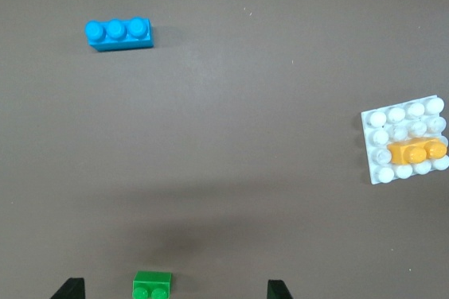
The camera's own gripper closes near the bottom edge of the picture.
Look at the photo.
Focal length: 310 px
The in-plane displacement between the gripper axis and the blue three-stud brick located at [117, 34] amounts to eleven centimetres left and twenty-three centimetres up.
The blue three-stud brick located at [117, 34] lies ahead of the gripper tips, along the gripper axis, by thirty-one centimetres.
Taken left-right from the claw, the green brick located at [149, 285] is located seven centimetres left.
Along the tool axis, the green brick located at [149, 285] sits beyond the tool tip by thirty-four centimetres.
